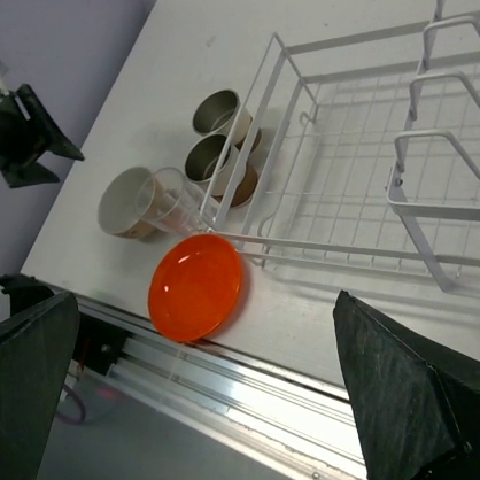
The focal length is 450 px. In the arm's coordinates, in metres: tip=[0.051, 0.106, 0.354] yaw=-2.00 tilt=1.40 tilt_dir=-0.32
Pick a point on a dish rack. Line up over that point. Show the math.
Dish rack: at (430, 165)
Where the gripper would land: (432, 420)
Error right in the image ≈ 0.052 m
Error up in the image ≈ 0.269 m
Image right, in the arm's axes = (cos(yaw), sin(yaw)) = (cos(-2.00), sin(-2.00)) = (-0.416, -0.909)
Image up, in the arm's axes = (-sin(yaw), cos(yaw)) = (0.909, -0.416)
Move = error right * image right + error up * image up = 0.052 * (-0.416, -0.909) + 0.269 * (0.909, -0.416) = (0.223, -0.159) m
New position = tip + move = (0.051, 0.106) + (0.223, -0.159) = (0.274, -0.053) m
Distance to move = sqrt(0.223^2 + (-0.159)^2) = 0.274 m
Lined up already (within 0.02 m)? 0.274 >= 0.02, so no
